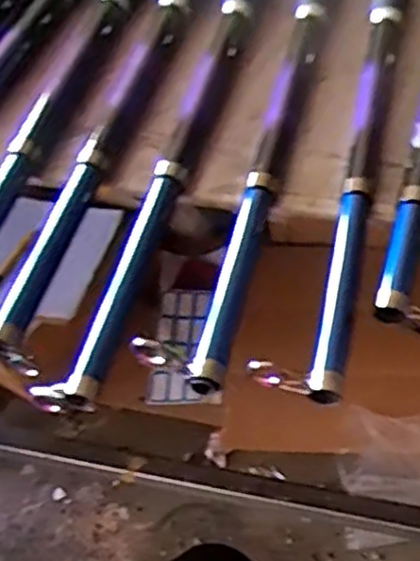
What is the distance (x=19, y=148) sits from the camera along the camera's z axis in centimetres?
48.7

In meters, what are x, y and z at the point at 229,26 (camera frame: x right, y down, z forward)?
(0.016, -0.183, 0.538)

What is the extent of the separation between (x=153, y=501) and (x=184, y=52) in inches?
33.15

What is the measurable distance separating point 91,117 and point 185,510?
823 millimetres

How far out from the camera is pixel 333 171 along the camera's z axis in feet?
1.470

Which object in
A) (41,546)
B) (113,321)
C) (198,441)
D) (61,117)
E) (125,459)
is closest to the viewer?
(113,321)

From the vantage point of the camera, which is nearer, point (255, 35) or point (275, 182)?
point (275, 182)

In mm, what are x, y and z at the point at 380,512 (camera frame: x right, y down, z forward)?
(239, 326, 953)

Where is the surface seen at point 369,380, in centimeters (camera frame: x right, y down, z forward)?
(26.1, 16.3, 113.0)

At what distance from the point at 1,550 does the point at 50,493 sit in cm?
11.6

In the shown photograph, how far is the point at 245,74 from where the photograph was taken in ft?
1.717

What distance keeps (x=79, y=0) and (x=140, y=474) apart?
0.657m

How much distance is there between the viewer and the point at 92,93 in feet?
1.719

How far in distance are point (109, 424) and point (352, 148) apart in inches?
37.83

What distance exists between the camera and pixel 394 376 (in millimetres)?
1123

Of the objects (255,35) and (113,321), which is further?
(255,35)

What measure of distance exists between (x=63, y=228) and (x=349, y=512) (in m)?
0.693

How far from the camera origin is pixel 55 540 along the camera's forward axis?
118.9cm

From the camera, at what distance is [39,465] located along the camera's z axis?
1.259 meters

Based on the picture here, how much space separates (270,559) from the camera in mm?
1110

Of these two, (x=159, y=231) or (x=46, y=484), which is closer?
(x=159, y=231)

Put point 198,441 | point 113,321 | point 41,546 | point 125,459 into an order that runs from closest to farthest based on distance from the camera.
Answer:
1. point 113,321
2. point 125,459
3. point 41,546
4. point 198,441

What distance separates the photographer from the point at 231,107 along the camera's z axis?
1.655ft
